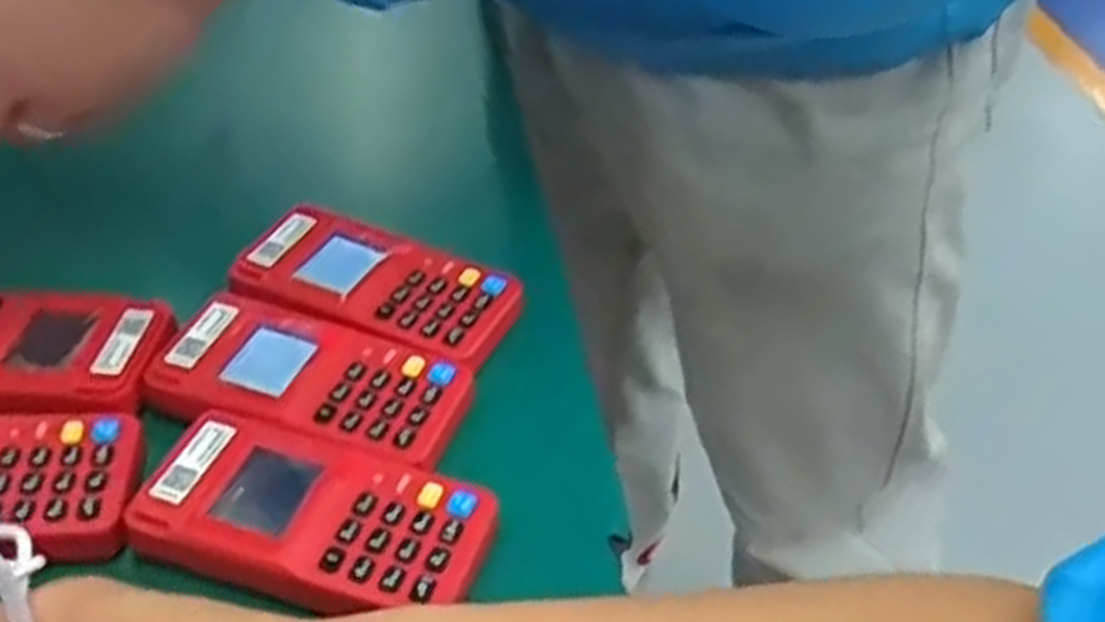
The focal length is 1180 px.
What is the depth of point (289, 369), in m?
0.474
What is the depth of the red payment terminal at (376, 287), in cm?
51.5
